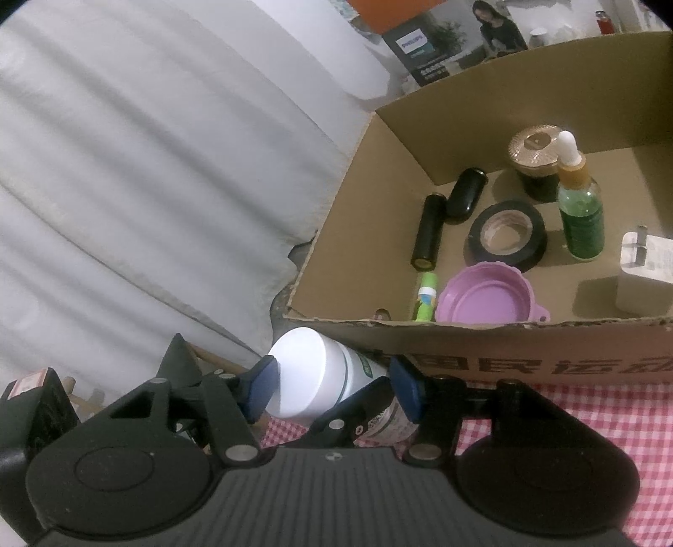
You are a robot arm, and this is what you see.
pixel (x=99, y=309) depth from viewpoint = 794 millimetres
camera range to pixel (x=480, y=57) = 729 millimetres
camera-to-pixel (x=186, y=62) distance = 909 millimetres
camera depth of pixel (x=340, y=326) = 135 millimetres
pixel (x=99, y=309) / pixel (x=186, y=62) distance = 982 millimetres
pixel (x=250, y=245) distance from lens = 1211 millimetres
